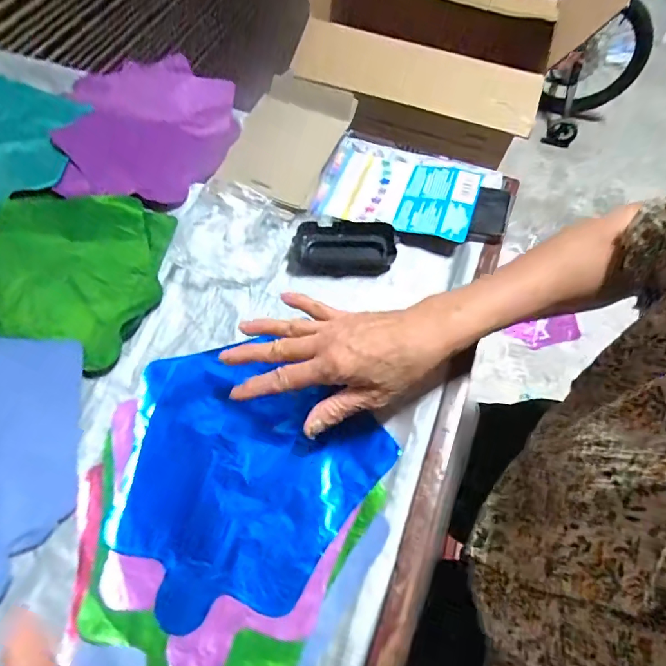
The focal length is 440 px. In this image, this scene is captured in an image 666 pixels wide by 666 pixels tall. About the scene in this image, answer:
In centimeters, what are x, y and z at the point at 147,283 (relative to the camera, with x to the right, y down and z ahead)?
(-19.8, -5.3, 47.5)

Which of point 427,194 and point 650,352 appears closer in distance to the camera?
point 650,352

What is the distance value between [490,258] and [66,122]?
57.6cm

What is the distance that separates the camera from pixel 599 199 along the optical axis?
1.561m

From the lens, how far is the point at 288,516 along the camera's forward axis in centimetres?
37.3

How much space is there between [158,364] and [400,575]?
0.289m

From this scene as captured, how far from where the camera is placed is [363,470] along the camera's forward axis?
388mm

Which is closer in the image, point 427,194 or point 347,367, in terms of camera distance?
point 347,367

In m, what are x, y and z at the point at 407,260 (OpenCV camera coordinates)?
(0.086, -0.084, 0.517)

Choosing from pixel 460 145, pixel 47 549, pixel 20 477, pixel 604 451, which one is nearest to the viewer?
pixel 604 451

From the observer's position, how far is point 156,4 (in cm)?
58.3

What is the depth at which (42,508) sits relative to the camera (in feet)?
1.235

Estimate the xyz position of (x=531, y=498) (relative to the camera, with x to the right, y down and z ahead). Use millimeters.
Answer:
(163, 136, 367)

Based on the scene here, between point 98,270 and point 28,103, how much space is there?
33.6 centimetres

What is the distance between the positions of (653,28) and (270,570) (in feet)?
8.717

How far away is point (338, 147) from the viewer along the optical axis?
1.875 ft

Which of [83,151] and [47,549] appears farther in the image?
[83,151]

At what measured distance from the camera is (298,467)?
0.390 meters

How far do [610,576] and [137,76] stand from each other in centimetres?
76.7

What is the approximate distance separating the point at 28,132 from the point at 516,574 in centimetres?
75.2

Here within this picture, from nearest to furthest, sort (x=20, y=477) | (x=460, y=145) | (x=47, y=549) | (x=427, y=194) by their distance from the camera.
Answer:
(x=47, y=549), (x=20, y=477), (x=427, y=194), (x=460, y=145)

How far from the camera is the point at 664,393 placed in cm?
26.8

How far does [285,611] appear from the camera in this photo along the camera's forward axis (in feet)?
1.106
